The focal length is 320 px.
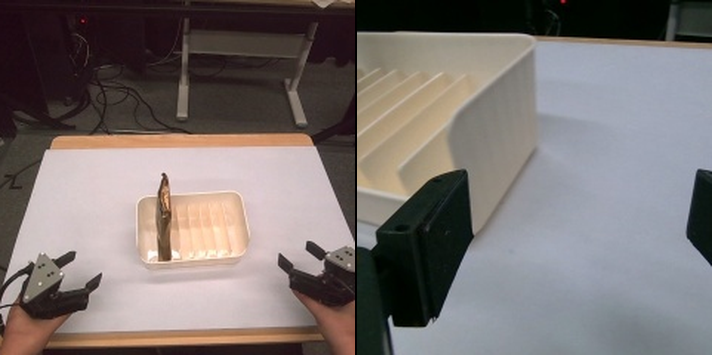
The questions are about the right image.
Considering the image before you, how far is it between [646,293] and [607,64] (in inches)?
12.01

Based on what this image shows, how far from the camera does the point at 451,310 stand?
0.604 feet

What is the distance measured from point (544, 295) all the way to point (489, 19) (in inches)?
59.19

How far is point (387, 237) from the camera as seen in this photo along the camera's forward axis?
0.068m

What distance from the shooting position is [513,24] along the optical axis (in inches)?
60.88

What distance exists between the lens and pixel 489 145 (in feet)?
0.650

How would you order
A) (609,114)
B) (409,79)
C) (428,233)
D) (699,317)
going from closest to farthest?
(428,233) < (699,317) < (409,79) < (609,114)

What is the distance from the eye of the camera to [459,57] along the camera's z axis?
26.8 cm

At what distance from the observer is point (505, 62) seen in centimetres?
25.3

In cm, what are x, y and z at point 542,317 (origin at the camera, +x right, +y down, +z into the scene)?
(0.5, 7.5, 17.3)

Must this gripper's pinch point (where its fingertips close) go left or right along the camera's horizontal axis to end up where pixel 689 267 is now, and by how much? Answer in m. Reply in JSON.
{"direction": "right", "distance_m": 0.075}

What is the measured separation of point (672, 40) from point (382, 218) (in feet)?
5.418

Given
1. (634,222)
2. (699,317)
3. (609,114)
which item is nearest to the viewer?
(699,317)

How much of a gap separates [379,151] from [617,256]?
6.37 inches

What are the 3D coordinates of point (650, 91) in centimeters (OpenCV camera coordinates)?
(12.3, -9.2, 33.4)

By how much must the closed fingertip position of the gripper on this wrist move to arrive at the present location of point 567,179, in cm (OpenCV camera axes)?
(1.1, -0.5, 13.7)

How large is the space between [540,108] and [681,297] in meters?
0.227

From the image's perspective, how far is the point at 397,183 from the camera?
8.41 inches

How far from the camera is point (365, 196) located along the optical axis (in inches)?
7.57

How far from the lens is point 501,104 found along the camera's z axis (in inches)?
7.90

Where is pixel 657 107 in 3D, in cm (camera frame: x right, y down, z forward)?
(12.2, -6.9, 30.9)

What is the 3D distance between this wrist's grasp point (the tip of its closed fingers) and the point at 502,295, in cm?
10.2

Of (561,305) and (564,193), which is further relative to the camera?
(564,193)

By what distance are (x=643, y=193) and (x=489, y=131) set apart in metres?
0.118

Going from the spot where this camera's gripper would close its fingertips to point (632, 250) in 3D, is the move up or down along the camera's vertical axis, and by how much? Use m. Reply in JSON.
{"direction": "down", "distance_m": 0.038}

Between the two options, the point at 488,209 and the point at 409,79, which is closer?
the point at 488,209

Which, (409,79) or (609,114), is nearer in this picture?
(409,79)
